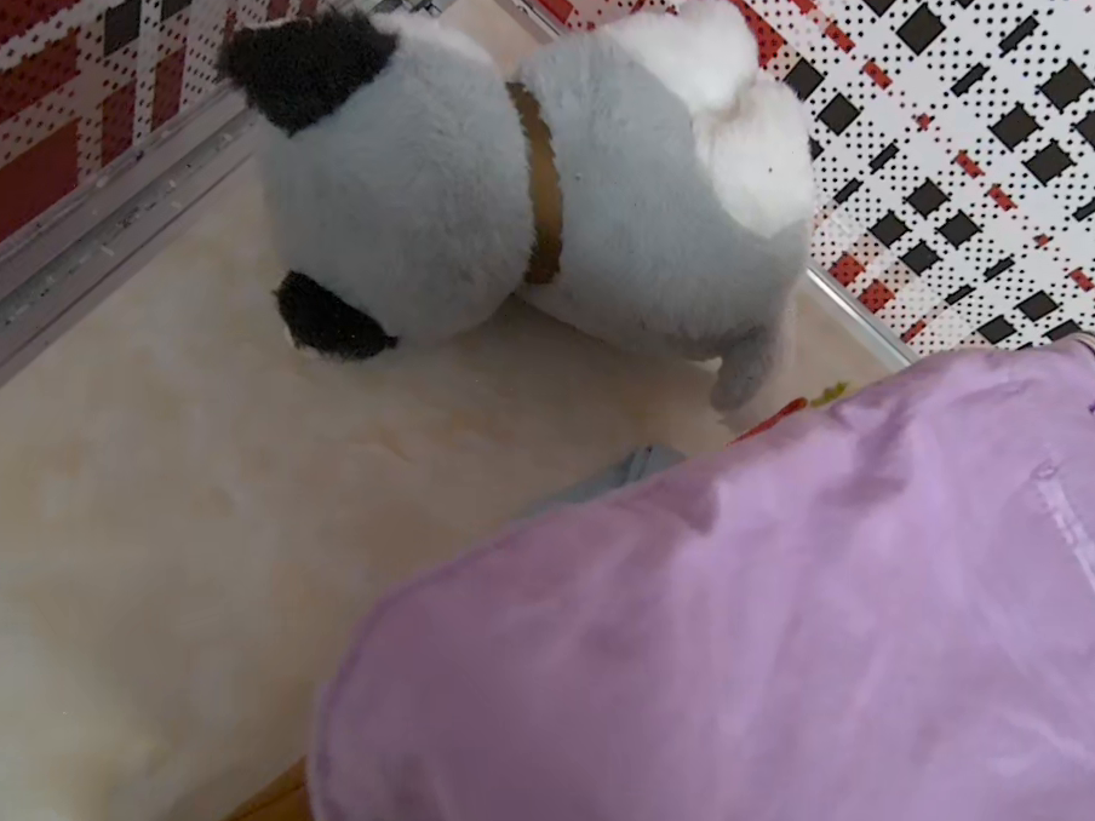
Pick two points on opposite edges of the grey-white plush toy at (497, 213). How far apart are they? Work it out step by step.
Real size ≈ 22.5 cm
Edges: (270, 221), (813, 202)
Size in the image = √((813 - 270)² + (221 - 202)²) = 543 px
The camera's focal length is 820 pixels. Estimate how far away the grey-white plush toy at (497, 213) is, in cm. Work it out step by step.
Depth = focal length · real size / size in the image = 820 · 22.5 / 543 = 34.0 cm
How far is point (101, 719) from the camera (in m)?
0.258
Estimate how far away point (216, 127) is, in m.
0.376
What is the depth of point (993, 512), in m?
0.207
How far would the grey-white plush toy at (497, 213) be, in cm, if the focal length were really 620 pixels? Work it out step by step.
Depth = focal length · real size / size in the image = 620 · 22.5 / 543 = 25.7 cm
